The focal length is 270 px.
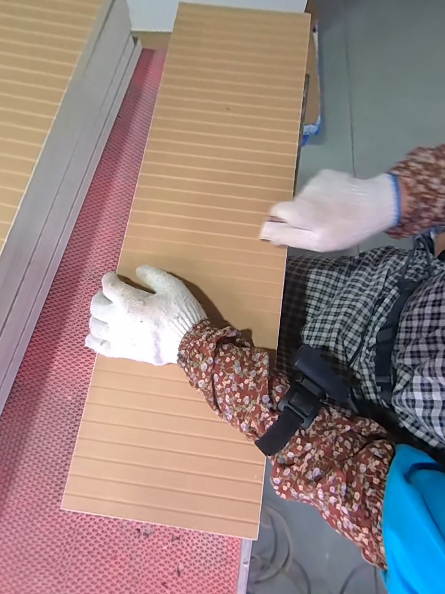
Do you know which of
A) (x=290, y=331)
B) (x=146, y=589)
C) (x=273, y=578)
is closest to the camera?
(x=146, y=589)

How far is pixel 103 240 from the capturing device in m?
0.509

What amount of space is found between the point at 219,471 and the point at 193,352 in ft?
0.479

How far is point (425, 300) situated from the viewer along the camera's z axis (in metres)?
0.301

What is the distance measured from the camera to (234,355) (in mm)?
279

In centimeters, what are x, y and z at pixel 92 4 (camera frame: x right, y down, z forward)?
(-16.5, -36.9, 38.5)

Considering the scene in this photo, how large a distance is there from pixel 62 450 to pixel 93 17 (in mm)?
560

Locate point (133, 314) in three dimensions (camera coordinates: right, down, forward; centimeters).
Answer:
(-9.6, 2.1, 29.2)

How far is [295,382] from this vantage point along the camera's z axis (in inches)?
11.15

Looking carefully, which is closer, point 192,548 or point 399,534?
point 399,534

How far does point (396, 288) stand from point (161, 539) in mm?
469

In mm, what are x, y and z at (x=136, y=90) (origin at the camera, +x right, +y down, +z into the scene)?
(-138, -330, 474)

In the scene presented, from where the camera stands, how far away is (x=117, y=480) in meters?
0.294

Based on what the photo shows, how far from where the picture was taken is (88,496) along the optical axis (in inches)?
11.45

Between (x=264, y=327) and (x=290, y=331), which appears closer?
(x=264, y=327)

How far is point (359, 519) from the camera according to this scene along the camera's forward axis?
200 millimetres

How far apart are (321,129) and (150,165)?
1078 mm

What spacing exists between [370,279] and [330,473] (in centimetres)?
31.8

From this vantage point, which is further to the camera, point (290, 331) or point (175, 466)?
point (290, 331)

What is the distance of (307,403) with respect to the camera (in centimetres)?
25.5

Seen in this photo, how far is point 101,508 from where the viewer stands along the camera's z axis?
0.945 ft

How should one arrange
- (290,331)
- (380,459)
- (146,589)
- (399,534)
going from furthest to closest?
(290,331) > (146,589) > (380,459) > (399,534)

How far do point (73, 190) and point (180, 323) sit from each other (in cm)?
25.7
